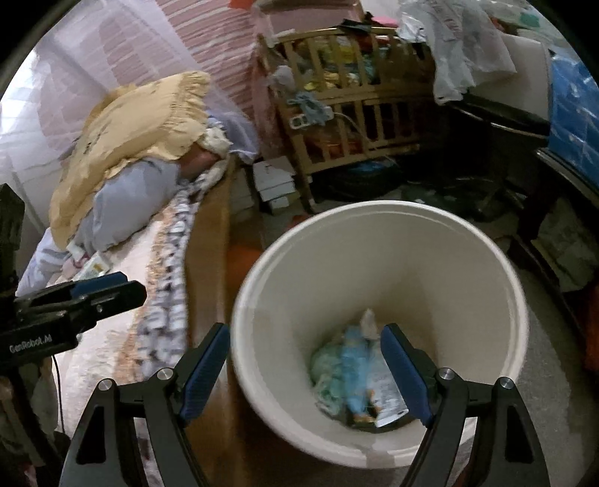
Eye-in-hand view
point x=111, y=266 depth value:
400 mm
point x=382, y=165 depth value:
941 mm
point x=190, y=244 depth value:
320 mm
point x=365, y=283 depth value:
332 mm
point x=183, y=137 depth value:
357 mm
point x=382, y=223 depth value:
266 mm
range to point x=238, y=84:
1084 mm
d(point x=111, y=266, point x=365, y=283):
537 mm
